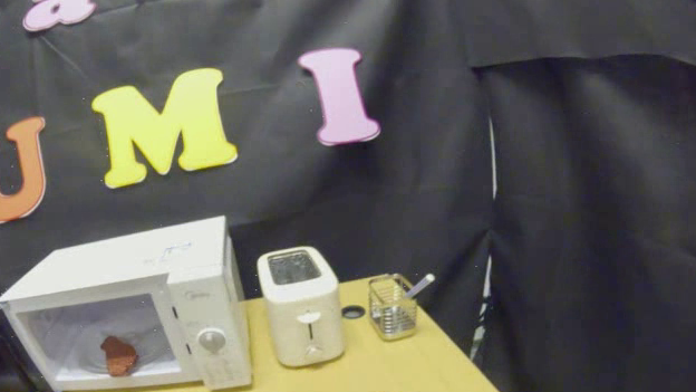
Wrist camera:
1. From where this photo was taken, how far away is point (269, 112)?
About 86.7 centimetres
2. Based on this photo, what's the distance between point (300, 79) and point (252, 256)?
About 53.8 centimetres
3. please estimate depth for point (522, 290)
About 90.9 centimetres
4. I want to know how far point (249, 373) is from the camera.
About 48.0 centimetres
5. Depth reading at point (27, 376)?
About 32.4 centimetres
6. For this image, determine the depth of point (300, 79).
About 87.5 centimetres
